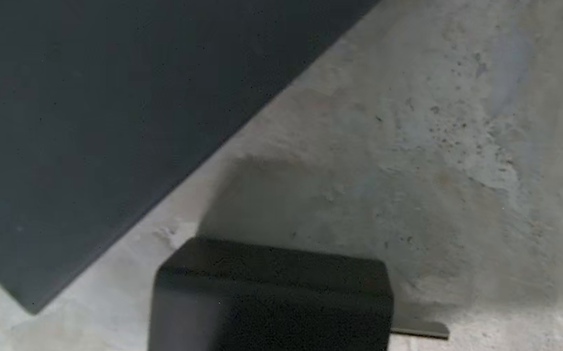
What's the camera's distance to pixel (487, 293)? Roughly is fine.

0.12 m

is the wall adapter at (267, 347) closer than 0.042 m to the camera
(Y/N)

N

What is the depth value of pixel (93, 1)? Roughly is fine.

0.09 m

Pixel (66, 221) is how far from the wall adapter at (267, 347)? Roughly is fine.

0.05 m

Distance between pixel (463, 268) and pixel (487, 293) please
Roughly is fine.

0.01 m

From where this photo was taken, how far away is pixel (230, 308)? Roughly is fine.

0.10 m

If I'm looking through this camera, how far away is pixel (463, 268)? Roughly is fine.

0.12 m

